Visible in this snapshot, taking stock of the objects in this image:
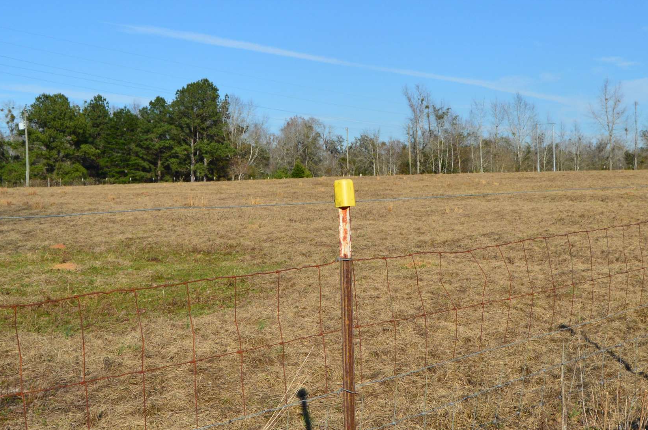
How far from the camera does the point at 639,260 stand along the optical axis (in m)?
11.3

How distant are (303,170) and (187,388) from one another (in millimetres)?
42792

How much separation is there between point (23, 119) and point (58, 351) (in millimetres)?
56484

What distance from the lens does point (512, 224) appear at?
17.3m

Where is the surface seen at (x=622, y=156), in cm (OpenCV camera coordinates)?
(3381, -664, 7339)

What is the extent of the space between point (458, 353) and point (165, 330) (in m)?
3.46

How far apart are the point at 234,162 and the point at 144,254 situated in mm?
52686

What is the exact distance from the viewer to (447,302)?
29.0ft

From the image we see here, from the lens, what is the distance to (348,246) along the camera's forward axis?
8.68ft

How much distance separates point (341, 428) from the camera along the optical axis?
5039mm

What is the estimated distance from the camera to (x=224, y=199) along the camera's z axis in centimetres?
2742

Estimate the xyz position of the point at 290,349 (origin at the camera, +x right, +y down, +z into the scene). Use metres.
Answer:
(-0.33, 1.39, 7.17)

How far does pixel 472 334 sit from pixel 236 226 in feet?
39.7

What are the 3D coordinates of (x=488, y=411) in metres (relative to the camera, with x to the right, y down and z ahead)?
(1.23, 1.46, 5.03)

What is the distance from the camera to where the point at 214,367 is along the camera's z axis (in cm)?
669

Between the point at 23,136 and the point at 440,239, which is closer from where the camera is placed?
the point at 440,239

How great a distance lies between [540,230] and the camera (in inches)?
624

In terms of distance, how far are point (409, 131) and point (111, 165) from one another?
29.6 metres

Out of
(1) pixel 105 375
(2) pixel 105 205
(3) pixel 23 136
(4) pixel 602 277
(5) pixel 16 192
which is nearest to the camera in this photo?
(1) pixel 105 375

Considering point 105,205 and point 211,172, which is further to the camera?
point 211,172

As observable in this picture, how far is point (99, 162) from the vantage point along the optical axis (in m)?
64.3

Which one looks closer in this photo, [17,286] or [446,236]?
[17,286]

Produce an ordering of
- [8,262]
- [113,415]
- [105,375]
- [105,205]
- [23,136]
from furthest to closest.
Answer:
[23,136], [105,205], [8,262], [105,375], [113,415]
